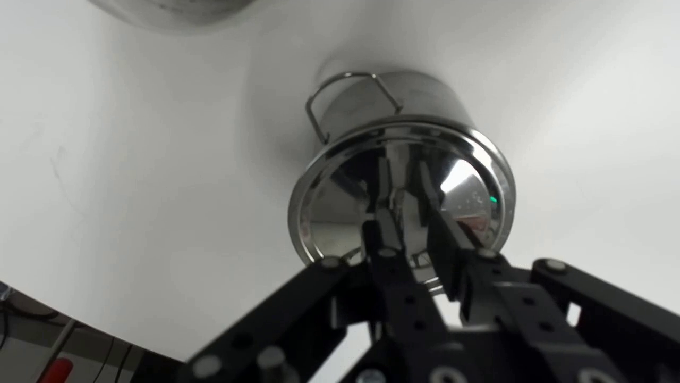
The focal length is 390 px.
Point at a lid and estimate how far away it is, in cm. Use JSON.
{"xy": [426, 140], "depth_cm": 16.6}
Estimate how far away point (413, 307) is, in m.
0.094
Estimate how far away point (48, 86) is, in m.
0.224
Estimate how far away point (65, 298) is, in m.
0.328
